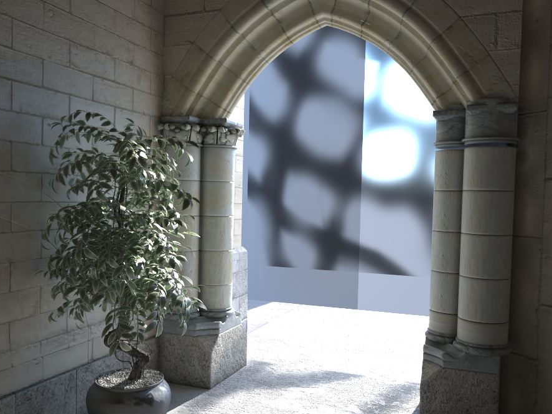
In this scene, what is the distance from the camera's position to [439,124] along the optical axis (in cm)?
318

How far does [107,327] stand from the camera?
2293 mm

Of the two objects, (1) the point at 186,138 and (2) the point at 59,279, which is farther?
(1) the point at 186,138

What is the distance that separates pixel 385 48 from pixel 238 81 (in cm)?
95

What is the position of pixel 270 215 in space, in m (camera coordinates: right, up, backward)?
(-0.05, -0.08, -5.35)

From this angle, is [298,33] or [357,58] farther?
[357,58]

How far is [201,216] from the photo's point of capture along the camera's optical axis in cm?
367

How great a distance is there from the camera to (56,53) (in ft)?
8.89

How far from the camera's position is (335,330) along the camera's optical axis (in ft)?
16.9

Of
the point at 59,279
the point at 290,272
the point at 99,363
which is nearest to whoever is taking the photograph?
the point at 59,279

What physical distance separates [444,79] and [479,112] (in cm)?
34

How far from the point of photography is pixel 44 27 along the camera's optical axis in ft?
8.64

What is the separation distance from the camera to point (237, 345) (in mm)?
3835

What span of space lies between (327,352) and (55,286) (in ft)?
8.00

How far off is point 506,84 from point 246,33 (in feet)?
5.11

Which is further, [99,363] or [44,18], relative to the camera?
[99,363]

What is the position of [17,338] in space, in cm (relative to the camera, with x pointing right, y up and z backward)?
(-119, -61, -250)

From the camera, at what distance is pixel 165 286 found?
246cm

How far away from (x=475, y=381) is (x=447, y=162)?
3.95 feet

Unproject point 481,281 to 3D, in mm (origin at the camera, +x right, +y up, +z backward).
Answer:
(1082, -393, -2897)

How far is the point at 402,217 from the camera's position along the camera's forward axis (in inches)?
193

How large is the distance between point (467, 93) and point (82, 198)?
6.93 ft

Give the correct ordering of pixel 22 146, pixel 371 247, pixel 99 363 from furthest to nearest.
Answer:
pixel 371 247
pixel 99 363
pixel 22 146
